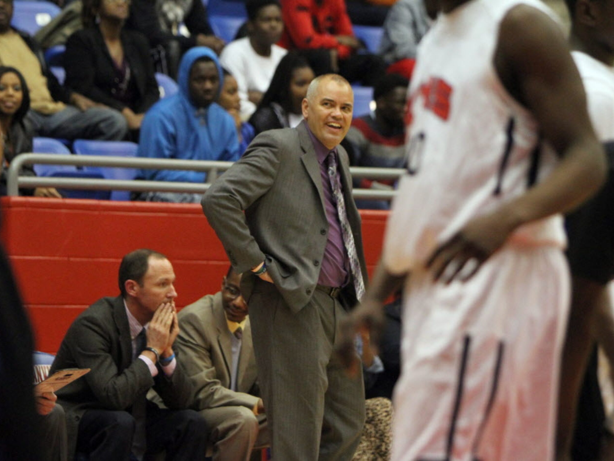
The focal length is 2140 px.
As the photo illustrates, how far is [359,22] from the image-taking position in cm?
2629

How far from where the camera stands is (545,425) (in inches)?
208

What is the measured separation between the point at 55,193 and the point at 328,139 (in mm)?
3758

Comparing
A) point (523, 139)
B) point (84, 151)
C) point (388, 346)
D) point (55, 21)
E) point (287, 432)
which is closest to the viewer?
point (523, 139)

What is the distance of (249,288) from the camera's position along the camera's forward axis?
11743 mm

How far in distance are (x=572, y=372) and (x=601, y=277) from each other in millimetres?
272

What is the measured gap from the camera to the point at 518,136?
206 inches

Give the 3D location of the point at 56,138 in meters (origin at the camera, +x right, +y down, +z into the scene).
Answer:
(-2.07, -0.76, 17.70)

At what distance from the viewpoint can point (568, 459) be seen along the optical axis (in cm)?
591

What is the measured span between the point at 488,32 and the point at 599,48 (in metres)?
1.10

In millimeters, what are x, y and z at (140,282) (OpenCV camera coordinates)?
(-1004, 315, 12910)

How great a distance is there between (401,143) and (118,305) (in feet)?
17.8

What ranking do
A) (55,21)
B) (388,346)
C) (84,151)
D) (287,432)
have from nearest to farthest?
(287,432)
(388,346)
(84,151)
(55,21)

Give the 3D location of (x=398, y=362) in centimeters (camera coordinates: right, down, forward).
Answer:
(62, 89, 1441)

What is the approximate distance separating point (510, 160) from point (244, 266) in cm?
604

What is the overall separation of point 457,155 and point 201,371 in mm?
8225

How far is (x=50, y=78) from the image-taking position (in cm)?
1815

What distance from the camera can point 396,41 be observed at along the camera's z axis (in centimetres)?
2192

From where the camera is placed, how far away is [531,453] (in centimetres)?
524

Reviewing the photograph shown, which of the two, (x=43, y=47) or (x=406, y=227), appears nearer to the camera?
(x=406, y=227)

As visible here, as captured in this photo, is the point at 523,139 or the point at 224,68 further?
the point at 224,68

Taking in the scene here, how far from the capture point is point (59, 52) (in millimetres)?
20165

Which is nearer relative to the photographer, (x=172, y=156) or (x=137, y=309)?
(x=137, y=309)
